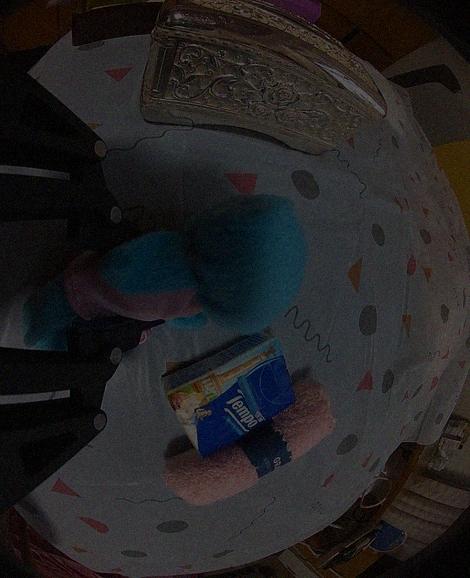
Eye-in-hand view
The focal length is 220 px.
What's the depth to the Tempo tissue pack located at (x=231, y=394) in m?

~0.112 m

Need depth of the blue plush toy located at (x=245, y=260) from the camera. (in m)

~0.077 m

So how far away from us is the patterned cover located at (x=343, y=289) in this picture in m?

~0.176 m

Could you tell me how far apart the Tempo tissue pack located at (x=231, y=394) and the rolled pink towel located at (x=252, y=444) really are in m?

~0.042 m

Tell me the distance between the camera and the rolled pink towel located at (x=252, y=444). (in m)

~0.111 m

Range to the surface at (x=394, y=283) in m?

~0.206 m

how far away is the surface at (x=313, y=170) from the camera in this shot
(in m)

~0.174 m

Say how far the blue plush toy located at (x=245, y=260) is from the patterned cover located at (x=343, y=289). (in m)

~0.143 m

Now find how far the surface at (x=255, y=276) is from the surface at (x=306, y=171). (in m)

~0.152 m

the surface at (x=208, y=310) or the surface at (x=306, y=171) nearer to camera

the surface at (x=208, y=310)

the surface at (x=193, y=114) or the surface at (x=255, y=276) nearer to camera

the surface at (x=255, y=276)

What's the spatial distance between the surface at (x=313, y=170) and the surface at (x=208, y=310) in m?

~0.172 m

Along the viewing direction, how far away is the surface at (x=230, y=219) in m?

~0.078 m

